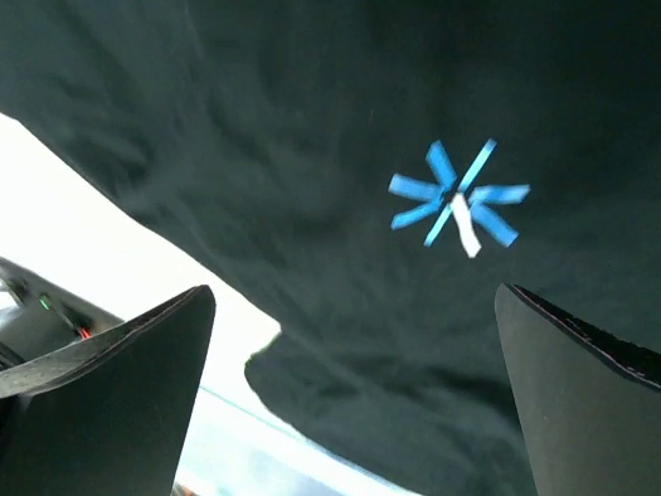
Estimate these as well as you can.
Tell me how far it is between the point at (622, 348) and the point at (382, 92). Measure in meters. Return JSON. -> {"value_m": 0.110}
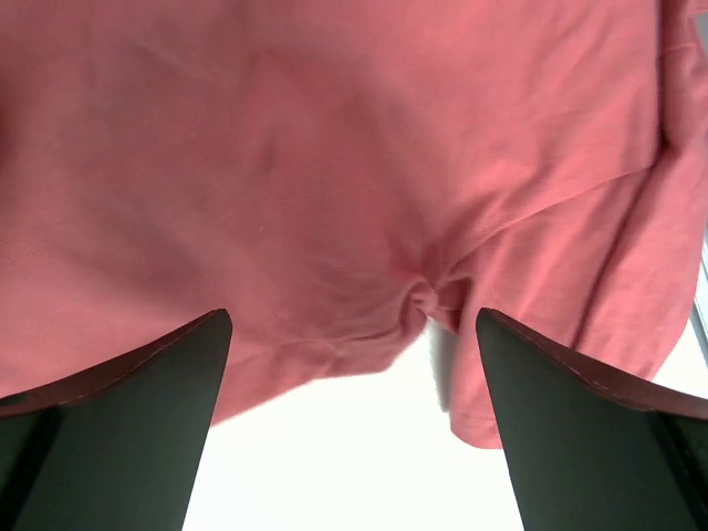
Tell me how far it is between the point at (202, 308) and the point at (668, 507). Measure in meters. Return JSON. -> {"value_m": 0.145}
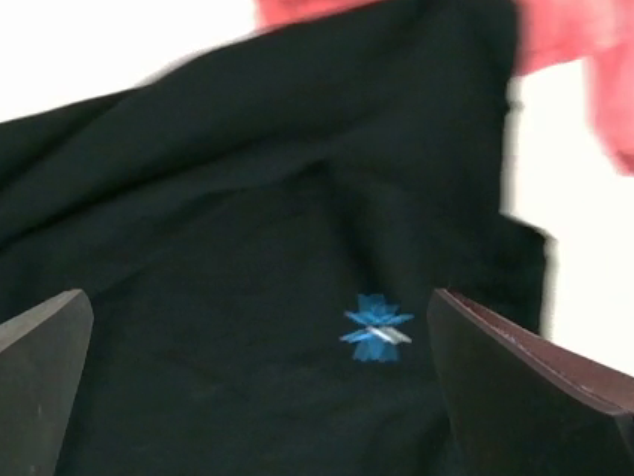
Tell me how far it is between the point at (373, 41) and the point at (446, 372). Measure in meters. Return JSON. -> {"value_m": 0.326}
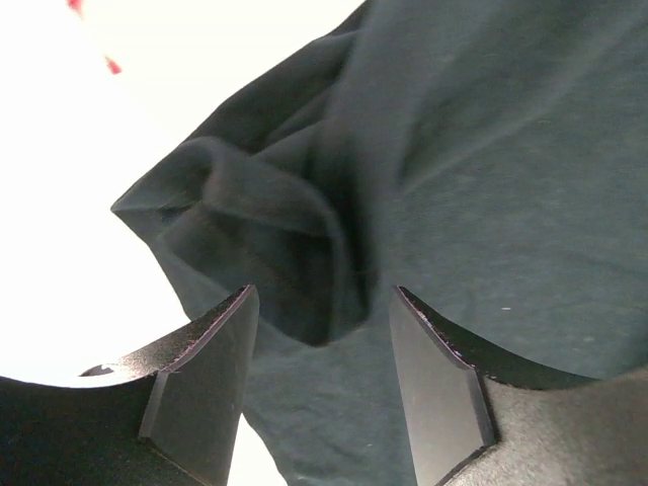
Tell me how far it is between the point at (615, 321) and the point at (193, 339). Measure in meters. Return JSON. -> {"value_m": 0.188}
